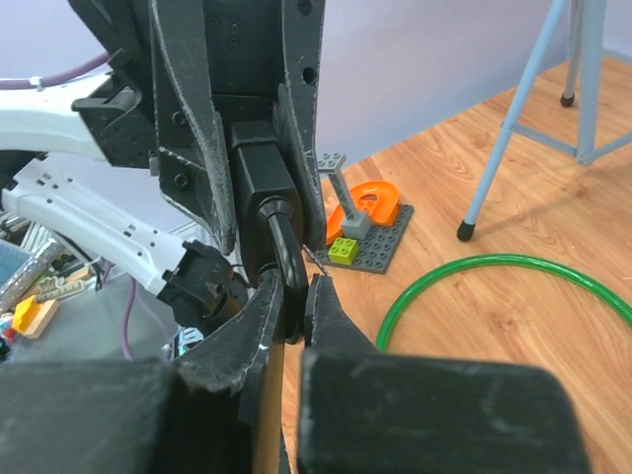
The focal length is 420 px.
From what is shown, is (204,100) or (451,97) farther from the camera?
(451,97)

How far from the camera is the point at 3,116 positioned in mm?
353

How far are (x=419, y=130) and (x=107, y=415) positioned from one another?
860mm

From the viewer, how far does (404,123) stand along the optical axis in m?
0.814

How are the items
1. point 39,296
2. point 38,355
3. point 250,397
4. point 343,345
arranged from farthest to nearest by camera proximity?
1. point 39,296
2. point 38,355
3. point 343,345
4. point 250,397

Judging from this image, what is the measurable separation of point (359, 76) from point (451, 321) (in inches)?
18.07

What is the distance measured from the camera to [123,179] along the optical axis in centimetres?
74.6

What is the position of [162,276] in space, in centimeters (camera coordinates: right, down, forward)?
(-17.6, 4.5, 48.1)

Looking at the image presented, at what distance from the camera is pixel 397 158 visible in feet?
2.450

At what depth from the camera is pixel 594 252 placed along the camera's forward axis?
1.604 ft

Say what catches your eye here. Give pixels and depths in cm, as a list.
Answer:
- black key (285, 247): 13.7 cm

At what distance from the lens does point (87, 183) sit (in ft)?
2.401

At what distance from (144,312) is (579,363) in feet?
2.010

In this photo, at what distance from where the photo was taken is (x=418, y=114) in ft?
2.653

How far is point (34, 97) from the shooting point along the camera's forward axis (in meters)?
0.343

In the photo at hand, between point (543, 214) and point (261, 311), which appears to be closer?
point (261, 311)

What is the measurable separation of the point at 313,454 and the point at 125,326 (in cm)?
72.7

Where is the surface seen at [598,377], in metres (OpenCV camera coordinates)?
(0.265, 0.132, 0.400)
